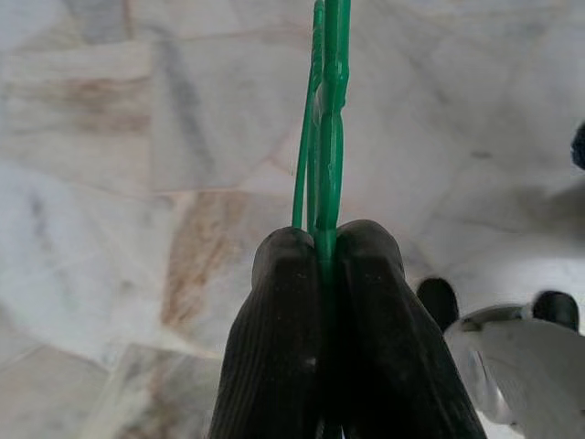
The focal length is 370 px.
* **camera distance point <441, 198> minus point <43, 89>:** -199mm
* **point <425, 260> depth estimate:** 632mm
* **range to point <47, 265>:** 752mm
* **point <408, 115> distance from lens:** 663mm
